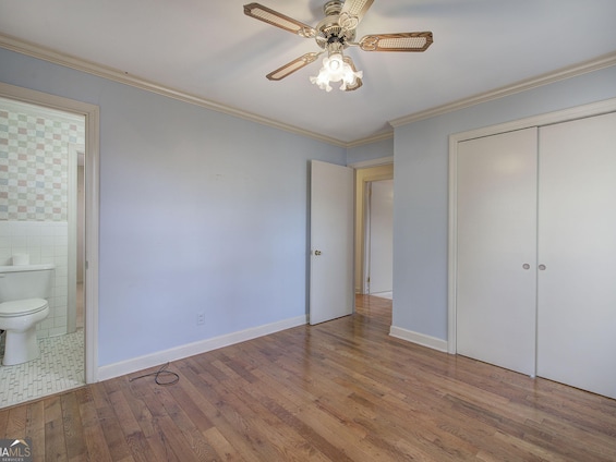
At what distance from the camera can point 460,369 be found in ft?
8.41

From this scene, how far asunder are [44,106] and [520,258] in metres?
3.83

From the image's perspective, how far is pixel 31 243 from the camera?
3.18m

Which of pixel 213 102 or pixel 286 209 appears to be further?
pixel 286 209

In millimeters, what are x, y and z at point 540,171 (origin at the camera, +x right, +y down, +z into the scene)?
(1883, -483, 2398)

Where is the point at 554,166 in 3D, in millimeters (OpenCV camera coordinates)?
(1944, -513, 2332)

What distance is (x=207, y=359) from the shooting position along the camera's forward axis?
9.04 ft

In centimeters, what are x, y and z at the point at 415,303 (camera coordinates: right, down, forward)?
(115, 77, 316)

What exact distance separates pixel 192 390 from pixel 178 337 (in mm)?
648

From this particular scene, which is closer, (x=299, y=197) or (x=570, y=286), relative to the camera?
(x=570, y=286)

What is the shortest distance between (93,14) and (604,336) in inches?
155

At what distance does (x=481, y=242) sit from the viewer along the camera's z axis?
2.71 m

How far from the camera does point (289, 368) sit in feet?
8.42

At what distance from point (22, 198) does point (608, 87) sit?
5260 mm

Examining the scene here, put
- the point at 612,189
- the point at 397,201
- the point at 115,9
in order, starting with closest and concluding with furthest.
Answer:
the point at 115,9, the point at 612,189, the point at 397,201

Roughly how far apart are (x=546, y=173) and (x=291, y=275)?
2.66m

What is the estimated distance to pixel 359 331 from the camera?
11.5 ft

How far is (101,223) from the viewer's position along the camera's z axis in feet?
7.67

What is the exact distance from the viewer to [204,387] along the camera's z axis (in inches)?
89.6

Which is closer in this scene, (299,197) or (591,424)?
(591,424)

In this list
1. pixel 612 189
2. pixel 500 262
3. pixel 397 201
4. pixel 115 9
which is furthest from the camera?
pixel 397 201

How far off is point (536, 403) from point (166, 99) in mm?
3744

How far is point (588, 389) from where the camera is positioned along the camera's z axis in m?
2.19
